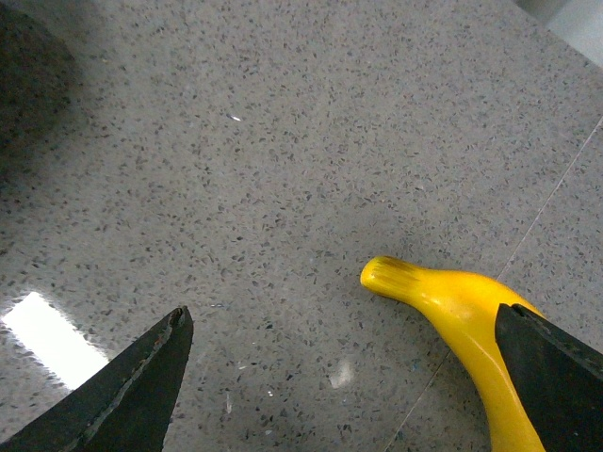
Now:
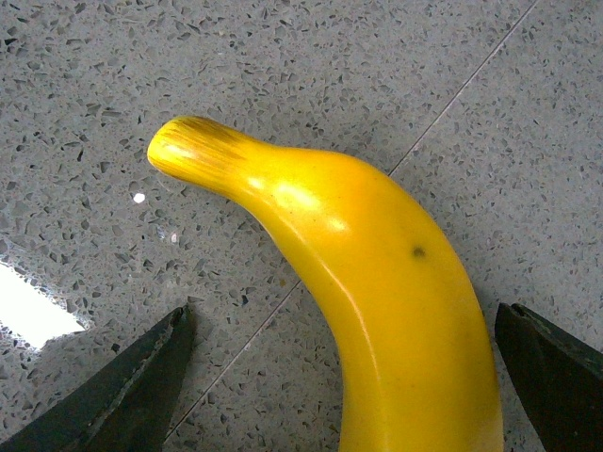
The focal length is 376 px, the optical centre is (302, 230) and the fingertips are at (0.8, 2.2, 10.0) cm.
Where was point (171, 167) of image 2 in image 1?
[377, 287]
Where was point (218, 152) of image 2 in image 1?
[403, 277]
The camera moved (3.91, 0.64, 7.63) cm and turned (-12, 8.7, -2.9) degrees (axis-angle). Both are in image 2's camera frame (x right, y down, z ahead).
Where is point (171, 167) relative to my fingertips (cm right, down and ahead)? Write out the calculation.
Same point in image 1: (377, 287)
Lens distortion: small
With the camera's turn undone = (377, 287) rotated by (12, -8.7, 2.9) degrees = (317, 210)
Shift in x = 317 − 171 = 146 px
Pixels from centre = 317 − 302 = 15 px
Depth = (focal length × move right − pixels from centre × move ahead) / shift = (376 × 3.91 − 15 × 7.63) / 146 = (1470.16 − 114.45) / 146 = 1355.71 / 146 = 9.3 cm
Right of the camera = (x − centre x) × depth / focal length = (171 − 302) × 9.3 / 376 = -3.2 cm
Down from the camera = (y − centre y) × depth / focal length = (167 − 230) × 9.3 / 376 = -1.6 cm
Offset = (right, down, depth) − fingertips = (-3.2, -1.6, 9.3) − (0.8, 2.2, 10.0) = (-4.0, -3.8, -0.7) cm
If I closed now, would that point be between the fingertips? no
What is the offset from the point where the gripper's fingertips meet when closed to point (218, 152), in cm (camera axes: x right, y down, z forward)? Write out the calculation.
Same point in image 1: (403, 277)
Lens distortion: small
With the camera's turn undone = (403, 277) rotated by (12, -8.7, 2.9) degrees = (343, 201)
Shift in x = 343 − 218 = 125 px
Pixels from centre = 343 − 302 = 41 px
Depth = (focal length × move right − pixels from centre × move ahead) / shift = (376 × 3.91 − 41 × 7.63) / 125 = (1470.16 − 312.83) / 125 = 1157.33 / 125 = 9.3 cm
Right of the camera = (x − centre x) × depth / focal length = (218 − 302) × 9.3 / 376 = -2.1 cm
Down from the camera = (y − centre y) × depth / focal length = (152 − 230) × 9.3 / 376 = -1.9 cm
Offset = (right, down, depth) − fingertips = (-2.1, -1.9, 9.3) − (0.8, 2.2, 10.0) = (-2.9, -4.1, -0.7) cm
If I closed now, would that point be between the fingertips? no
